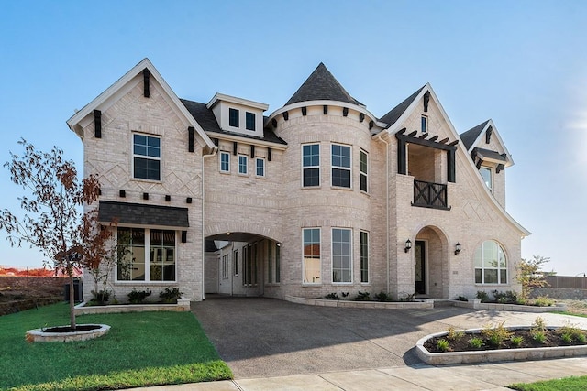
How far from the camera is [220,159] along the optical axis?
19.0 meters

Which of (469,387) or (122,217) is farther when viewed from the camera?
(122,217)

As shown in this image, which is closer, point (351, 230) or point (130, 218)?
point (130, 218)

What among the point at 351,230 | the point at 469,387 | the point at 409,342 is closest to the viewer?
the point at 469,387

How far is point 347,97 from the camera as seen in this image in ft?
68.2

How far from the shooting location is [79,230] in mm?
10891

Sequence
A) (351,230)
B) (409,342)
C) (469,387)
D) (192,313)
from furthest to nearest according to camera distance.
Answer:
1. (351,230)
2. (192,313)
3. (409,342)
4. (469,387)

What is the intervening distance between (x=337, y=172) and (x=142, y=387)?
543 inches

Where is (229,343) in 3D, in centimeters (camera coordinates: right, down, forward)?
(-147, 342, 1038)

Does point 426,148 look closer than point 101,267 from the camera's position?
No

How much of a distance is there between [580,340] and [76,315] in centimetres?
1434

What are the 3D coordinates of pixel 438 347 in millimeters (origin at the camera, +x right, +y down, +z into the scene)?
(3374, 3533, 10453)

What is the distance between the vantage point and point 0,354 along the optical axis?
8.63 metres

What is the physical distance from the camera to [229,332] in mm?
11523

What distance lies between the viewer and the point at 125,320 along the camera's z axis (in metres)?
12.4

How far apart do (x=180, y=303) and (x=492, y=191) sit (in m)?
19.3

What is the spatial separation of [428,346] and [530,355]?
2.49m

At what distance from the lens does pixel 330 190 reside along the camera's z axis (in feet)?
63.6

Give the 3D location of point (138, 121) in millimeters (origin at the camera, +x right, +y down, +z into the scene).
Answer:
(-5854, -2814, 17062)

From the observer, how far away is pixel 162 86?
689 inches

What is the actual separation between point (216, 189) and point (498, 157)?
1680cm

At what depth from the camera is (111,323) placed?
11961 millimetres

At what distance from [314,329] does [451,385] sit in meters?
5.10
